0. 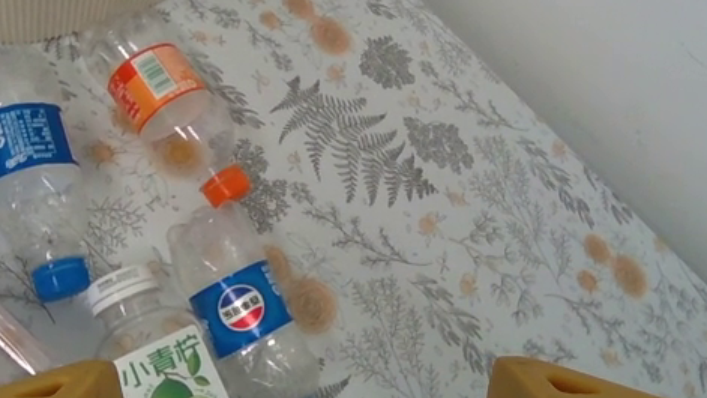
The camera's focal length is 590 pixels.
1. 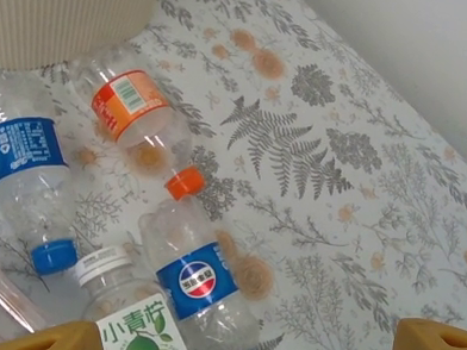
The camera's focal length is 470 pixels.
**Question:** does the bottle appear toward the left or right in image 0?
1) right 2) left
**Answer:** 2

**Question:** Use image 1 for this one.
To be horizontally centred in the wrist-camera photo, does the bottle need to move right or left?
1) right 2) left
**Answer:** 1

